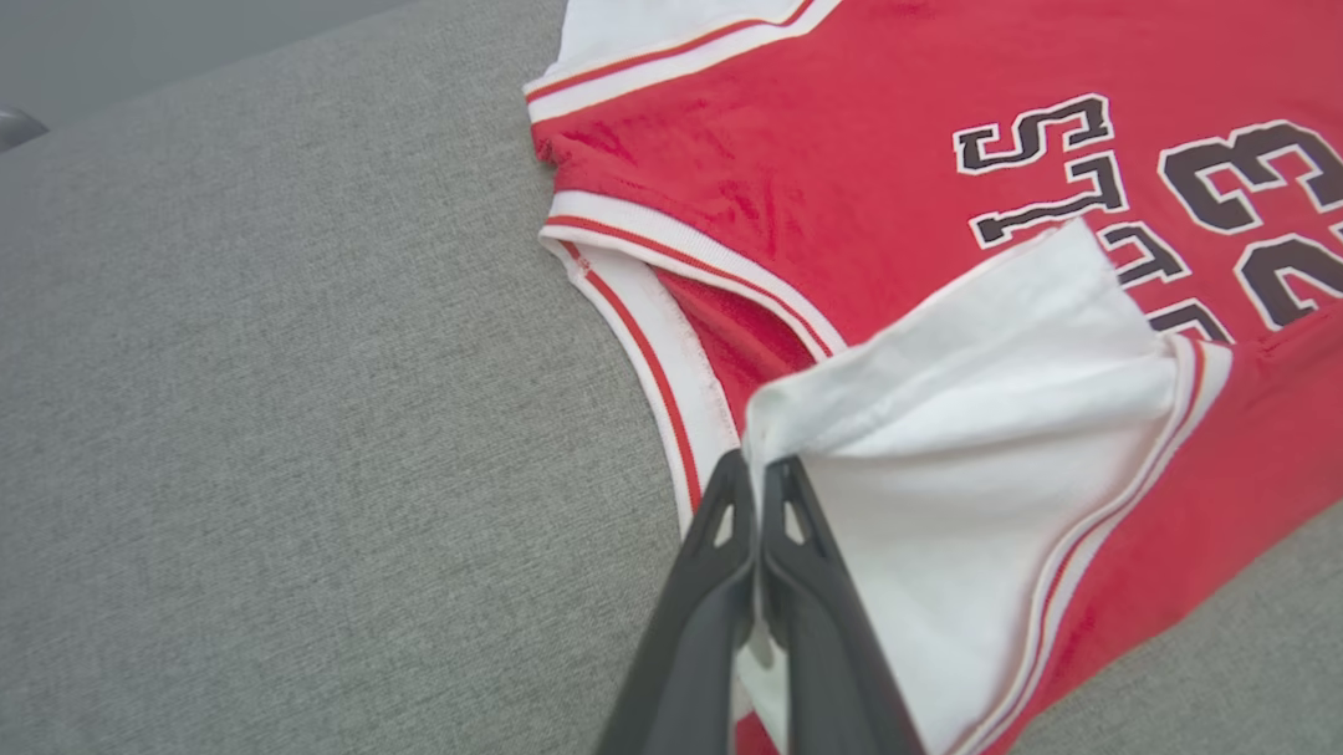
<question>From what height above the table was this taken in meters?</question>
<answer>The camera is 0.175 m above the table.</answer>
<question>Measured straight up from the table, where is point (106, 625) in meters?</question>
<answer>Relative to the table, the height of point (106, 625) is 0.000 m.</answer>
